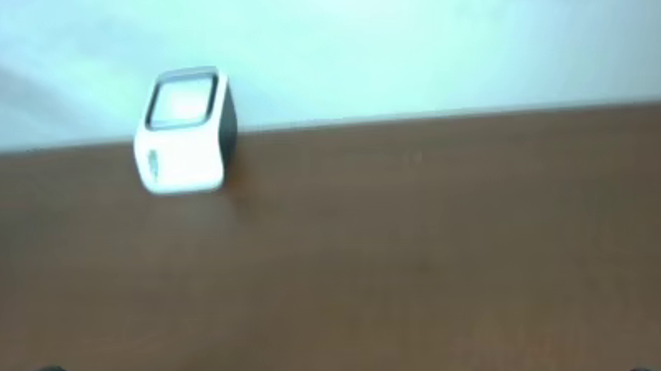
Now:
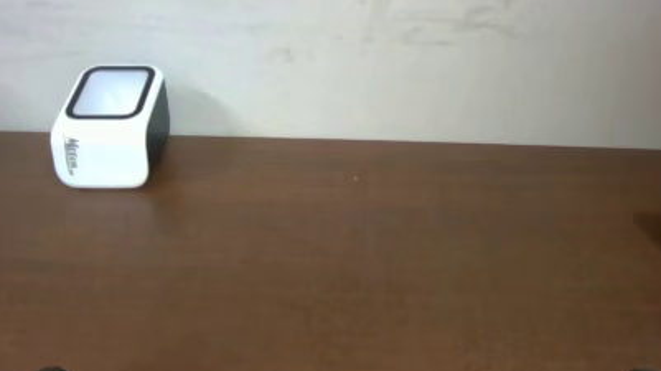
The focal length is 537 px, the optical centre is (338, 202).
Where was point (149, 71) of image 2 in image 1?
[213, 76]
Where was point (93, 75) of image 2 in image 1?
[164, 85]
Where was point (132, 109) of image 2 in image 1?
[202, 115]
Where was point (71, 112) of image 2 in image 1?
[149, 125]
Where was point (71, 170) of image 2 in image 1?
[155, 179]
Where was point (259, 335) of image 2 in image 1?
[341, 320]
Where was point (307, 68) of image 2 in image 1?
[361, 54]
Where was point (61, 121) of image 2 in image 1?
[141, 134]
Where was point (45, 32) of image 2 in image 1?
[116, 49]
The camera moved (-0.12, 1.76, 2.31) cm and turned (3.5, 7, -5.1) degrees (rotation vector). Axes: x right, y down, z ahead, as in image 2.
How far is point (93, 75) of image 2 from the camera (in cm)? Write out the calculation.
In image 1: (164, 85)
Lens distortion: small
Without the rotation = (164, 85) rotated by (-3.5, -7, 5.1) degrees = (101, 96)
Shift in y = 96 - 75 = 21 px
Pixels from centre = 96 - 202 = -106 px
Depth = (focal length × move down - pixels from centre × move ahead) / shift = (537 × 1.76 - (-106) × 2.31) / 21 = (945.12 - (-244.86)) / 21 = 1189.98 / 21 = 56.7 cm
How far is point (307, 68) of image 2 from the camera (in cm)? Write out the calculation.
In image 1: (361, 54)
Lens distortion: small
Without the rotation = (361, 54) rotated by (-3.5, -7, 5.1) degrees = (307, 88)
Shift in y = 88 - 68 = 20 px
Pixels from centre = 88 - 202 = -114 px
Depth = (focal length × move down - pixels from centre × move ahead) / shift = (537 × 1.76 - (-114) × 2.31) / 20 = (945.12 - (-263.34)) / 20 = 1208.46 / 20 = 60.4 cm
